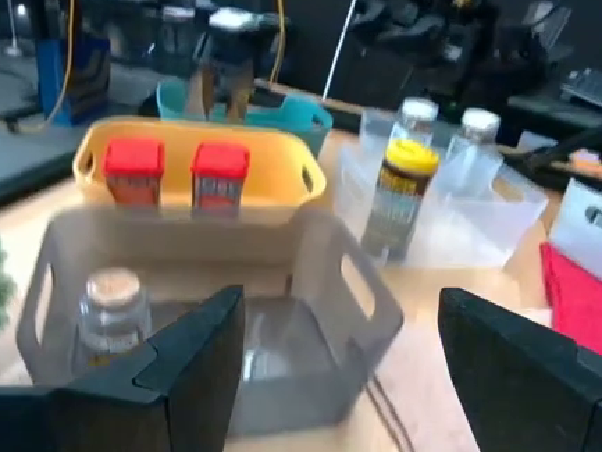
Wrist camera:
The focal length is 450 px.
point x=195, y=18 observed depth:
2120 millimetres
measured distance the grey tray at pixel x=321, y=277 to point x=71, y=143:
2688 millimetres
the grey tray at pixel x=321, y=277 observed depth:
364 millimetres
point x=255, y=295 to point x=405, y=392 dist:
140 millimetres
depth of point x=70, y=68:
2684 millimetres
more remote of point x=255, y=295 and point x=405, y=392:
point x=255, y=295
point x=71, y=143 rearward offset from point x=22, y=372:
2346 millimetres
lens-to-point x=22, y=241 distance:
376 millimetres
